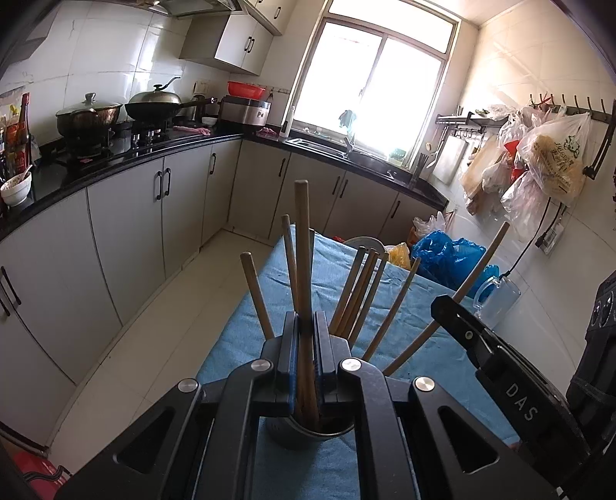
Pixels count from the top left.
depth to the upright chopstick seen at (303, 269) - 0.10 metres
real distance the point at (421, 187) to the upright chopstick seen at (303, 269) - 1.82 metres
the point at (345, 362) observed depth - 0.08 metres
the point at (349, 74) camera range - 1.56 metres
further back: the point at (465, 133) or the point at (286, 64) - the point at (286, 64)
